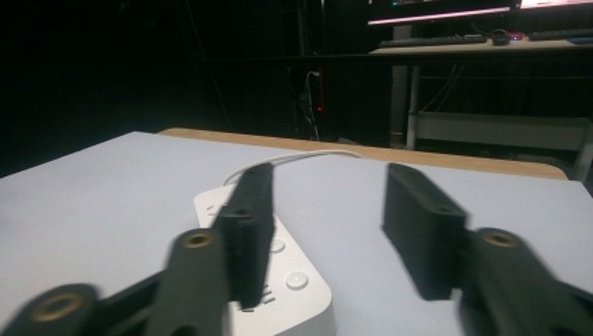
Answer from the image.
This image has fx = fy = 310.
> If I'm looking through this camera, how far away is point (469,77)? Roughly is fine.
183 cm
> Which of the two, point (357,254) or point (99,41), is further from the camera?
point (99,41)
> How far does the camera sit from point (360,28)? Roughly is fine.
188 cm
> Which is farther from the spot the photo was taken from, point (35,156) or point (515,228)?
point (35,156)
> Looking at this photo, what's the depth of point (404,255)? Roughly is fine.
8 cm
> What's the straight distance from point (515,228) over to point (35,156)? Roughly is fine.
112 cm
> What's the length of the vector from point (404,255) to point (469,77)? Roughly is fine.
210 cm
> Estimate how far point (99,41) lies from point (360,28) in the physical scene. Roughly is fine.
143 cm
